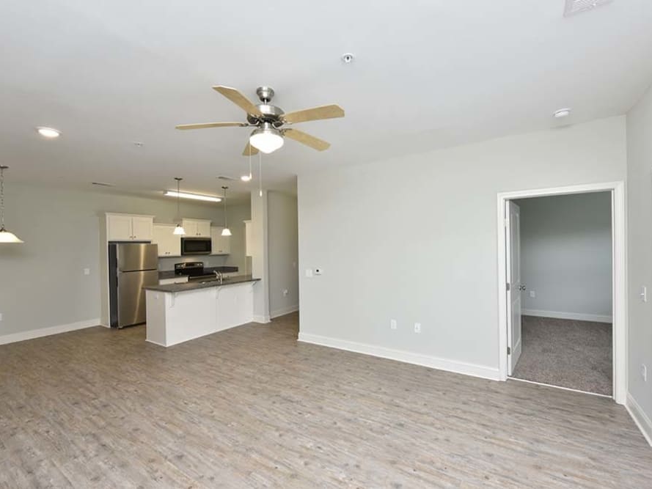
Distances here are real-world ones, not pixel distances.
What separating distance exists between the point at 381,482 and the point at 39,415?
3.07 metres

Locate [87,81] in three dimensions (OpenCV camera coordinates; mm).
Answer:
(-1595, -1091, 2112)

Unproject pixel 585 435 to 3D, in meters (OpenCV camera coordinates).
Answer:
(2.02, 1.49, 2.40)

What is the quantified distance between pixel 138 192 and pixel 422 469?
6.50 metres

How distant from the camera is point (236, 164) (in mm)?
4240

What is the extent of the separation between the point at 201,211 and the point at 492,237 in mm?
6931

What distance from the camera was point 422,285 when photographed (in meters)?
3.88

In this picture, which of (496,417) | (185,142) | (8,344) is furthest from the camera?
(8,344)

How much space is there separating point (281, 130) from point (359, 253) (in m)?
2.50

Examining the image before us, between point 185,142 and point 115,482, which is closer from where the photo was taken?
point 115,482

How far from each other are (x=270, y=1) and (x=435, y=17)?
0.81 m

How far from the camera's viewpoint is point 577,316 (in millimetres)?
5910

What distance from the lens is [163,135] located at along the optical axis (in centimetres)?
314

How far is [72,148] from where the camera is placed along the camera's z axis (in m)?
3.49

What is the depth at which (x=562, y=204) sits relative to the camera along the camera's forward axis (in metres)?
6.01

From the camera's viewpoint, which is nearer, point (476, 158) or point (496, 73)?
point (496, 73)

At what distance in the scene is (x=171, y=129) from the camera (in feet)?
9.87

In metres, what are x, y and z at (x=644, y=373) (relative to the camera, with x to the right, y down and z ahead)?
(2.54, 1.03, 2.46)

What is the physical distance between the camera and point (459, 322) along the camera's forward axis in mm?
3649

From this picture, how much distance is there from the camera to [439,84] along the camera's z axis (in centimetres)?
219

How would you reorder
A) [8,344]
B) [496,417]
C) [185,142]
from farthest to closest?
[8,344] > [185,142] > [496,417]

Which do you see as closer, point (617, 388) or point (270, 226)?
point (617, 388)

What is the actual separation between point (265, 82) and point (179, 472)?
2.70 m
